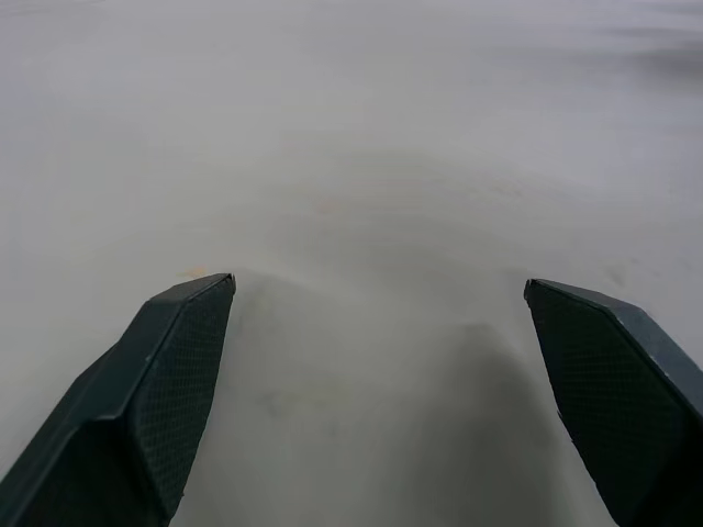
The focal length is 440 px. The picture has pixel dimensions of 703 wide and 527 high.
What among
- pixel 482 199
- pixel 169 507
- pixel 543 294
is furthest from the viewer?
pixel 482 199

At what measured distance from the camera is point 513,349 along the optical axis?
0.096 metres

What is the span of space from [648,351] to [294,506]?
6.4cm

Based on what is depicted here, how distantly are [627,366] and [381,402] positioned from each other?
45 millimetres

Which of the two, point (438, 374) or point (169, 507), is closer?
point (169, 507)

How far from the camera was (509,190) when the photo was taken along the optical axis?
0.449 feet

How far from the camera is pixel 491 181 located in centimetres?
14.0

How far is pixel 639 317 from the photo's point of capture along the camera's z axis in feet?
0.227

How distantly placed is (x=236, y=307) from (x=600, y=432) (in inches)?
3.06

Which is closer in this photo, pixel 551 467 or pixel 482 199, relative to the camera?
pixel 551 467

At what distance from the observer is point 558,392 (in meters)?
0.082

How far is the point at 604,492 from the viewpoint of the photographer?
0.070 metres

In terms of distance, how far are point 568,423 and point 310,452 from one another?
4.9 centimetres

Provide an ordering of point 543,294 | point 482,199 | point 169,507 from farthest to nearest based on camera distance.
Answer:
point 482,199
point 543,294
point 169,507

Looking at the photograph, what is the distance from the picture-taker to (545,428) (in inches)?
3.30

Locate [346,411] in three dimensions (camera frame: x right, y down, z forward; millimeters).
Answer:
(-1, 30, 88)

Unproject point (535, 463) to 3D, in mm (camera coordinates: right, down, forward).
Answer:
(34, 37, 80)

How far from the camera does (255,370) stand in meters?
0.093

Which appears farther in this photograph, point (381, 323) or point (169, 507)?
point (381, 323)

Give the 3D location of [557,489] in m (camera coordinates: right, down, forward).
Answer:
(0.037, 0.040, 0.077)

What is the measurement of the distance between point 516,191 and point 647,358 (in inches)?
3.30

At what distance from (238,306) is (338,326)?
0.024 metres

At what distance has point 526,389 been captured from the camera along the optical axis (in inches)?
3.53
